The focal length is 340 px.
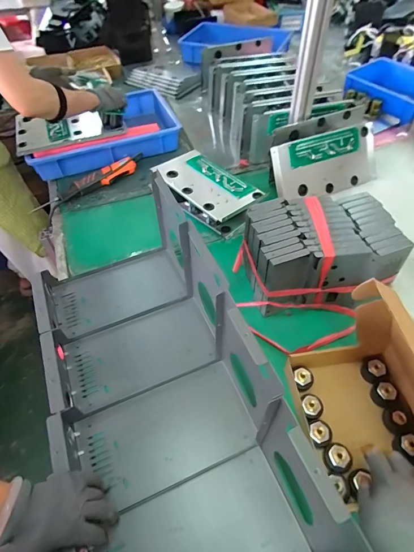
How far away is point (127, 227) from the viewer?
871 millimetres

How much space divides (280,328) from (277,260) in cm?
18.9

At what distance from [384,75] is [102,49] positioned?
1081 millimetres

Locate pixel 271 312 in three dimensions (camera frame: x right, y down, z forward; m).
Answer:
(0.127, 0.072, 0.668)

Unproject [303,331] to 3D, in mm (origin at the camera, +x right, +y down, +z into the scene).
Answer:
(195, 113, 686)

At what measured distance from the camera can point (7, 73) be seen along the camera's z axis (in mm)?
679

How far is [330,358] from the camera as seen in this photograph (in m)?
0.58

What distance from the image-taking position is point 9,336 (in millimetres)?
1490

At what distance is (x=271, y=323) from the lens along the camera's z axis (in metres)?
0.69

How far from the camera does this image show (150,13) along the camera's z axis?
5.654 ft

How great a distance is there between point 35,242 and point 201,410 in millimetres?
797

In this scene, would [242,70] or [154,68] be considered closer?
[242,70]

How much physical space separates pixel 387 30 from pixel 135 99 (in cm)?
97.7

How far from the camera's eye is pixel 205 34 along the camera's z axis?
5.066 feet

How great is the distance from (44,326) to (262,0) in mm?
1858

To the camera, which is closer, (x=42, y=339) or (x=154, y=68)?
(x=42, y=339)

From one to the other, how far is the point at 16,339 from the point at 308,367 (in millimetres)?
1344

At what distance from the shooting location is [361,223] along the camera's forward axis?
605 mm

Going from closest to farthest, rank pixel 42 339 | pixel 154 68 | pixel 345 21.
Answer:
pixel 42 339
pixel 154 68
pixel 345 21

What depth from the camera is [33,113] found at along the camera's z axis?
0.76 metres

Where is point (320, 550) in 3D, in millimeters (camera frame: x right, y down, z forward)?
(144, 349, 431)

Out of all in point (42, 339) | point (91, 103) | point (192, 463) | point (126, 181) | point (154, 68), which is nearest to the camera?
point (192, 463)

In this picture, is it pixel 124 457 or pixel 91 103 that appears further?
pixel 91 103
